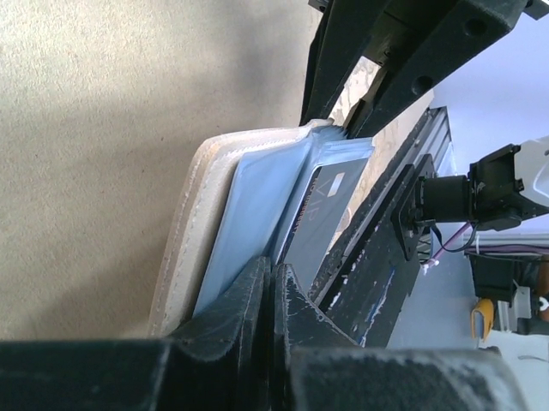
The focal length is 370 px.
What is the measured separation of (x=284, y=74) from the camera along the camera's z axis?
0.269 m

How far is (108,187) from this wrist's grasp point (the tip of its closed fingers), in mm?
77

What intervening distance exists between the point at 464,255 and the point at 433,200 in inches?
15.41

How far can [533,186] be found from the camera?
1.218 feet

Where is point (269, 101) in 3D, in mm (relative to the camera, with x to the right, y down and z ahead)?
(-3, -71, 253)

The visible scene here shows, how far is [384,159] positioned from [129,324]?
351 millimetres

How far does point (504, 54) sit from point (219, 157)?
71.0 cm

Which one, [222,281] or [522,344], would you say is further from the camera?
[522,344]

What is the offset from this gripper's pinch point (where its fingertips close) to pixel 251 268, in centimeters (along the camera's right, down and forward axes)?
(-0.7, -0.4, -2.6)

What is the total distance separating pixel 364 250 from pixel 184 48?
251 mm

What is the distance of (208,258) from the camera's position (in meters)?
0.102

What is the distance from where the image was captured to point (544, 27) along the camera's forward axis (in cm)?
56.9

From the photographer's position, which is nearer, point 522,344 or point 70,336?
point 70,336

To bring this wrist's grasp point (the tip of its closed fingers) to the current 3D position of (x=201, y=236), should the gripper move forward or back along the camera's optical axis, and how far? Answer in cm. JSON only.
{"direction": "back", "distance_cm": 5.2}

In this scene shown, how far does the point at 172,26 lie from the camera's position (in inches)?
7.46

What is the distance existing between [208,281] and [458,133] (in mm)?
742

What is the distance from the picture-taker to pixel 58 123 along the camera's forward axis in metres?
0.143

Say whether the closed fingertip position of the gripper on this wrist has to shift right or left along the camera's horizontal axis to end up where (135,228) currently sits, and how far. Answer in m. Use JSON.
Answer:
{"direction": "left", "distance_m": 0.061}

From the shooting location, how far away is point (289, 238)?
13.7 cm

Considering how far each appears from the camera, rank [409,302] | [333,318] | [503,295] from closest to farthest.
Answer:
[333,318], [409,302], [503,295]

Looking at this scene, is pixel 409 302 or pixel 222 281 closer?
pixel 222 281

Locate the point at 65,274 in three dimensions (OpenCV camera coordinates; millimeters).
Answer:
(-79, 26, 143)

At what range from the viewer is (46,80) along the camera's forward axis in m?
0.141

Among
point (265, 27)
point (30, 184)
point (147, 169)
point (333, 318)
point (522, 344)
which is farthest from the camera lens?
point (522, 344)

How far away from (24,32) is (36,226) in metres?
0.069

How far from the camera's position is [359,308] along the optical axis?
0.346m

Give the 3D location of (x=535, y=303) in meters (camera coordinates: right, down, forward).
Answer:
(0.916, 0.345, 1.244)
